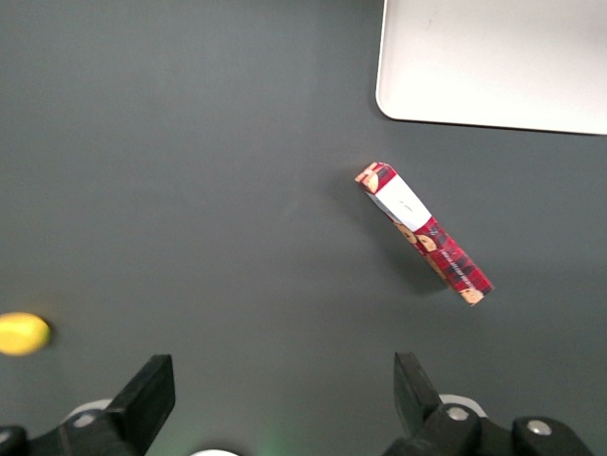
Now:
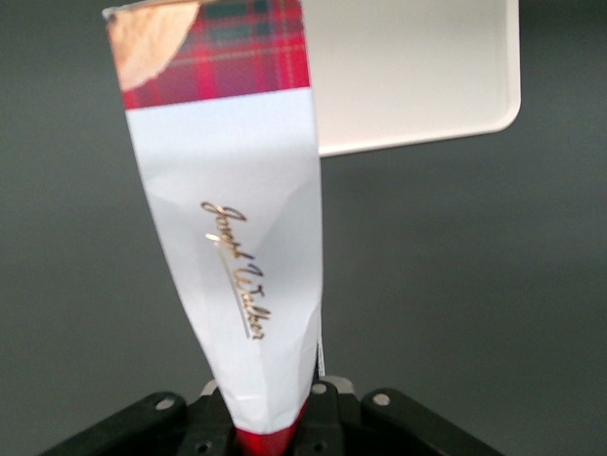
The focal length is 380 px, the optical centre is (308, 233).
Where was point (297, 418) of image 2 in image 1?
on the gripper
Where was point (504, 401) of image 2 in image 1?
[555, 388]
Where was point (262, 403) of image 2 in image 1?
moved
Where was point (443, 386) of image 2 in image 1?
[504, 363]
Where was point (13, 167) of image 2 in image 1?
[178, 96]
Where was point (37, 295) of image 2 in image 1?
[168, 214]
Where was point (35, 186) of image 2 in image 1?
[193, 116]
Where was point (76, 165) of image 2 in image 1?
[234, 104]
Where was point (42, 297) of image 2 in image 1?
[172, 218]
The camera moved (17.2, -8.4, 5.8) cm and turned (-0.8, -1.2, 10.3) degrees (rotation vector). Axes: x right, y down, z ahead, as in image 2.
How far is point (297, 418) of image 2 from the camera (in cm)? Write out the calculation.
In image 1: it moves with the camera, so can't triangulate
Estimated depth ≈ 9.4 cm
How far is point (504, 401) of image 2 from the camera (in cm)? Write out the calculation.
In image 1: (555, 388)
Lens distortion: small
Corrected for the turn = (555, 388) rotated by (0.8, 1.2, -10.3) degrees = (589, 336)
Disparity in x = 589 − 504 = 85 px
Pixels from centre = 589 − 308 = 281 px
Depth = (focal length × move right − pixels from centre × move ahead) ÷ disparity = (380 × 17.2 − 281 × 5.8) ÷ 85 = (6536 − 1629.8) ÷ 85 = 4906.2 ÷ 85 = 57.7 cm
